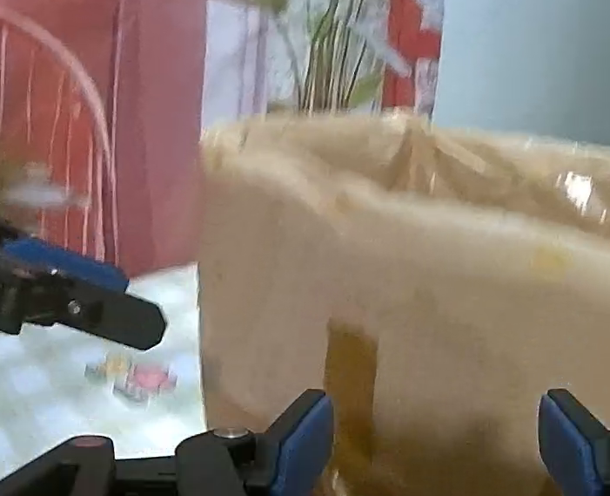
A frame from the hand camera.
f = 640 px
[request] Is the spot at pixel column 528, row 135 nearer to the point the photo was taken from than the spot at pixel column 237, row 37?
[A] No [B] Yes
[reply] A
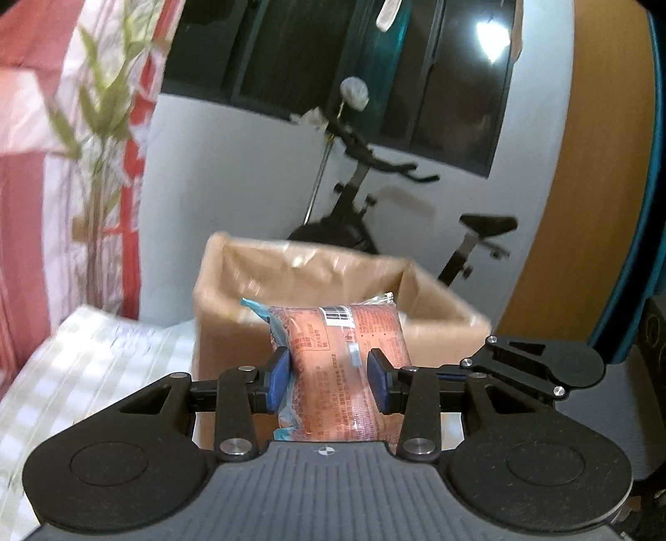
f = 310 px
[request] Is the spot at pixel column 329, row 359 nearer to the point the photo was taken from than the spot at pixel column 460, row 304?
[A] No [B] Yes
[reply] B
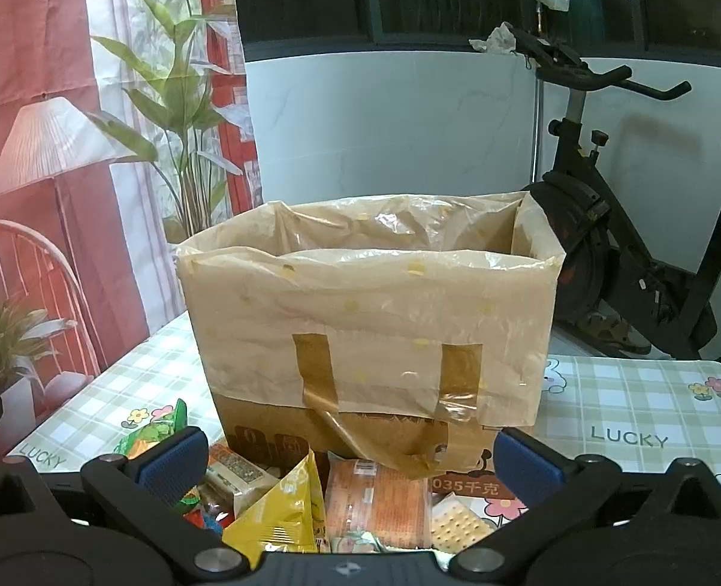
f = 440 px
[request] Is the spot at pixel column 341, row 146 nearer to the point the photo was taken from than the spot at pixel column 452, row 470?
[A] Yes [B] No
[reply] B
